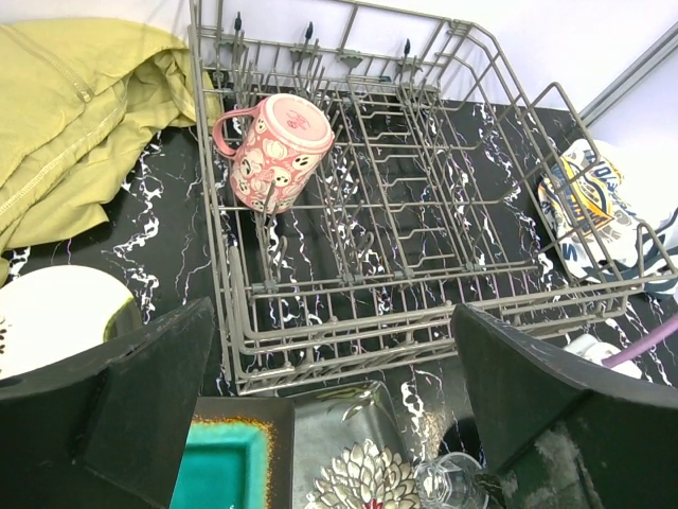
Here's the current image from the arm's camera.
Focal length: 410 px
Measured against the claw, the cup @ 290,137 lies left.
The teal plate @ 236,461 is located 312 mm from the end effector's fingertips.
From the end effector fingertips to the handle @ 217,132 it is 419 mm.
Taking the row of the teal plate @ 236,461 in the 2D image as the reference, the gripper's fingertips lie above it.
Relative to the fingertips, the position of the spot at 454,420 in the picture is lower.
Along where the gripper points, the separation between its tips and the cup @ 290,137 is 287 mm.
